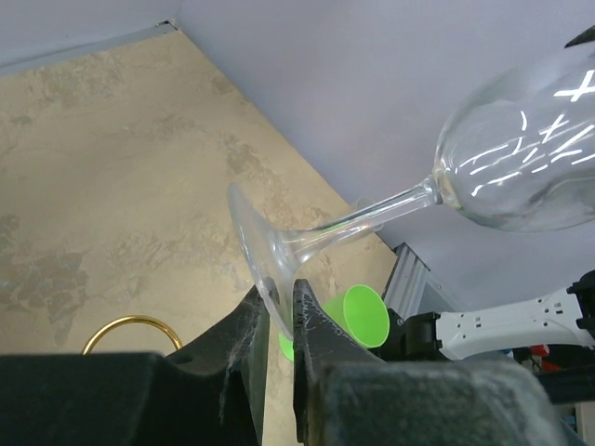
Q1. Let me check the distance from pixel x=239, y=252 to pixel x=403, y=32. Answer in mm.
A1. 472

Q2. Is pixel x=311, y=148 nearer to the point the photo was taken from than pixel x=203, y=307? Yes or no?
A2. no

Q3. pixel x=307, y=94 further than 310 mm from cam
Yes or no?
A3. yes

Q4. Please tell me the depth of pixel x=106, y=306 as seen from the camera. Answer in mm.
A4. 459

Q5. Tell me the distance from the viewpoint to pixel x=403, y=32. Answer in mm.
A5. 622

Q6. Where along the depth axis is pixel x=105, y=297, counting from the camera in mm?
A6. 462

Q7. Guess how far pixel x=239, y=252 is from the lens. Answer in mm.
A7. 611

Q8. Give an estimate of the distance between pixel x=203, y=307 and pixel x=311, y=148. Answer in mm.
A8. 456

